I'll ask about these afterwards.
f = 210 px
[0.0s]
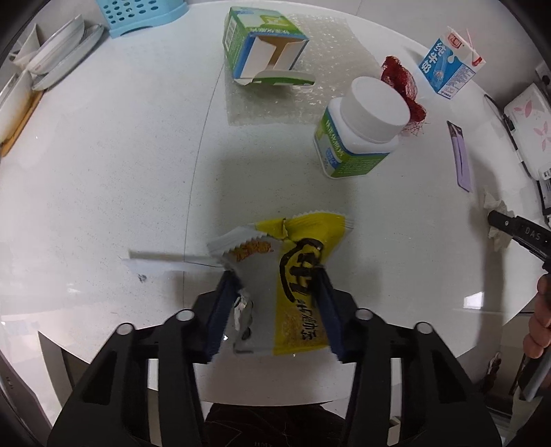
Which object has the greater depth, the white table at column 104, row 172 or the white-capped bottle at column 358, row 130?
the white table
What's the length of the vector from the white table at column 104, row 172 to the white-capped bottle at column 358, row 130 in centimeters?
about 19.3 centimetres
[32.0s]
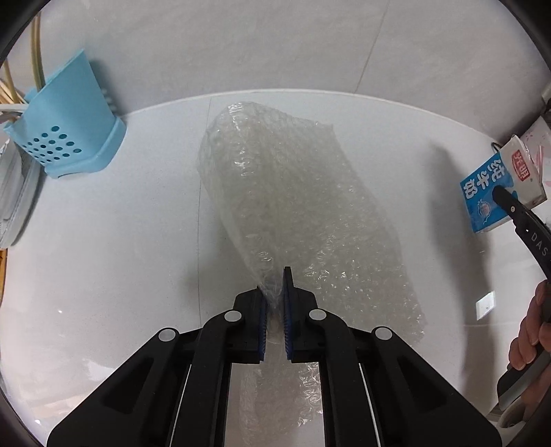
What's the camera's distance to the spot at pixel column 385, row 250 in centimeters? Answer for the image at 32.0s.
about 16.9 centimetres
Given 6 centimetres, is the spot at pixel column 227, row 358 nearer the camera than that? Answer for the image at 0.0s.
no
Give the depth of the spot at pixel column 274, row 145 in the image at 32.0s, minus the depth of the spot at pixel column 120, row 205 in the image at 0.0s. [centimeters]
6.4 centimetres
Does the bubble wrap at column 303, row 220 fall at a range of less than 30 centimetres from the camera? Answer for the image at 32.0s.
yes
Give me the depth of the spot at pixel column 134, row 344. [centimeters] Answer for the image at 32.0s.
about 13.0 centimetres
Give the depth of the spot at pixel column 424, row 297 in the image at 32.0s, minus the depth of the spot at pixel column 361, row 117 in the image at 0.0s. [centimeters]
6.7 centimetres
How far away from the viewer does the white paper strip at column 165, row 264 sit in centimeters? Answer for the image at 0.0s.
about 12.7 centimetres
